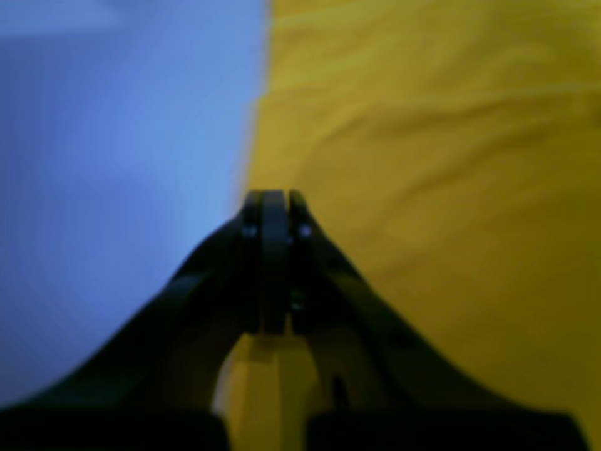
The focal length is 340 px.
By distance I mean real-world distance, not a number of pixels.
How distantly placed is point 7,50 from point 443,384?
361mm

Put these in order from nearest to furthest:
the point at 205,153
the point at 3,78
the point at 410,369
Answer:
the point at 410,369 → the point at 205,153 → the point at 3,78

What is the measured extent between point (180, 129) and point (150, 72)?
0.054m

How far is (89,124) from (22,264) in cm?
8.7

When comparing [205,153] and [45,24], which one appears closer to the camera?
[205,153]

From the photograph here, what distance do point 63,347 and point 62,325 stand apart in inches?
0.40

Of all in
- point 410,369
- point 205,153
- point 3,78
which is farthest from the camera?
point 3,78

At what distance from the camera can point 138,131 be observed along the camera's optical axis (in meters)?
0.179

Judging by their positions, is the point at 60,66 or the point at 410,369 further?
the point at 60,66

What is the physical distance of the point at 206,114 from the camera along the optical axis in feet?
0.568

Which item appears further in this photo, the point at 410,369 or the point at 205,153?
the point at 205,153

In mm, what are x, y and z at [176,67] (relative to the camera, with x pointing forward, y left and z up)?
(192, 72, 92)

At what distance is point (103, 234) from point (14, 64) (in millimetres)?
192

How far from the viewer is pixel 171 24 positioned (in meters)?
0.208

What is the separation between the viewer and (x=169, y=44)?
0.202 m

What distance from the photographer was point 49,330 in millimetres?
146

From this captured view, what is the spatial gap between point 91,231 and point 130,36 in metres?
0.138

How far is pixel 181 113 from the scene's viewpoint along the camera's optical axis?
177 mm

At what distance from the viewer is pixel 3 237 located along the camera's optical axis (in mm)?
175

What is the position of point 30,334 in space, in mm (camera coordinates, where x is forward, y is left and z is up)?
(148, 127, -51)

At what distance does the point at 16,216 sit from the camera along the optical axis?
0.178 meters

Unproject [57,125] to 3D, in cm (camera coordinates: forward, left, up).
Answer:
(19.8, 15.0, 6.2)

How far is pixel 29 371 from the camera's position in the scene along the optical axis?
14.1 centimetres
